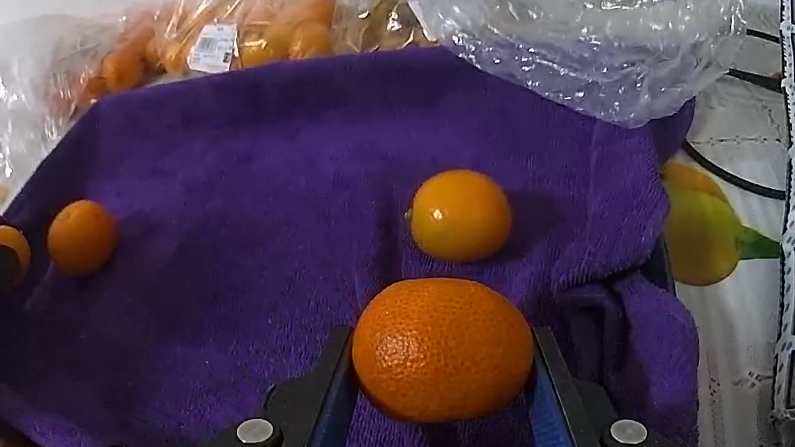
(1) Along the camera's depth axis, is the purple towel at (259, 193) farther or closer than the orange at (442, 349)?
a: farther b: closer
Solution: a
(2) In the picture, would the purple towel at (259, 193) be moved right or left to get to the orange at (442, 349)?
a: right b: left
Solution: a
(3) Regarding the picture, is the purple towel at (259, 193) down or up from the orange at (442, 349)?
a: down b: up
Solution: b
(4) Check this for me: is the orange at (442, 349) narrower than 6.2 cm?
a: Yes b: No
Solution: a
